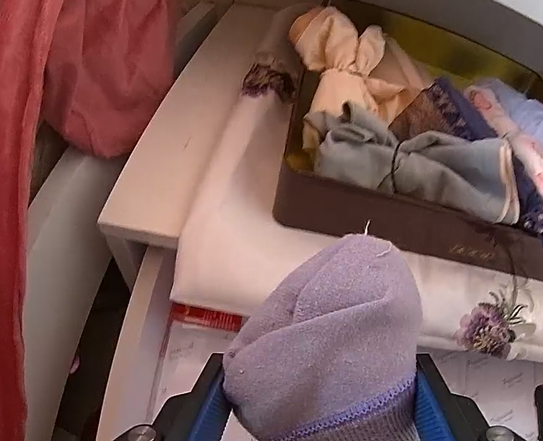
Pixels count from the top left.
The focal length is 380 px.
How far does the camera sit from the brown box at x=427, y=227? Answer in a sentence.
The camera sees the brown box at x=427, y=227 at a depth of 0.221 meters.
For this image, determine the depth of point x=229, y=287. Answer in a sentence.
The camera sees point x=229, y=287 at a depth of 0.227 meters.
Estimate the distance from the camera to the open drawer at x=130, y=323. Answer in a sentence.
From the lens, the open drawer at x=130, y=323 is about 0.247 meters away.
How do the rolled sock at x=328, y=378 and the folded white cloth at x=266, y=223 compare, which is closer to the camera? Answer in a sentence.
Depth-wise, of the rolled sock at x=328, y=378 and the folded white cloth at x=266, y=223, the nearer is the rolled sock.
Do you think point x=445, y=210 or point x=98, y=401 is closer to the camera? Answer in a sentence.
Of point x=445, y=210 and point x=98, y=401, the camera is closer to point x=445, y=210.
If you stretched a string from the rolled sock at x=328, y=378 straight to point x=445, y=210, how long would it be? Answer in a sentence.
In the real scene, the rolled sock at x=328, y=378 and point x=445, y=210 are separated by 0.151 meters, point to point.
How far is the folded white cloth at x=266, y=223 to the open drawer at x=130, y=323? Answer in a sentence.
distance from the folded white cloth at x=266, y=223 to the open drawer at x=130, y=323 is roughly 0.117 meters
